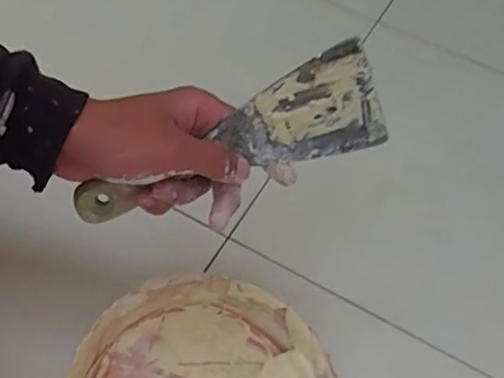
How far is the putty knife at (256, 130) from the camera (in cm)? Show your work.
Edges: (74, 192), (381, 105)
Physical size across the view ~ 20.2 cm
Size in pixels = sqrt((381 - 74)**2 + (192 - 105)**2) = 319 px
Focal length ~ 600 px
Depth = focal length * physical size / size in pixels = 600 * 20.2 / 319 = 38.0 cm
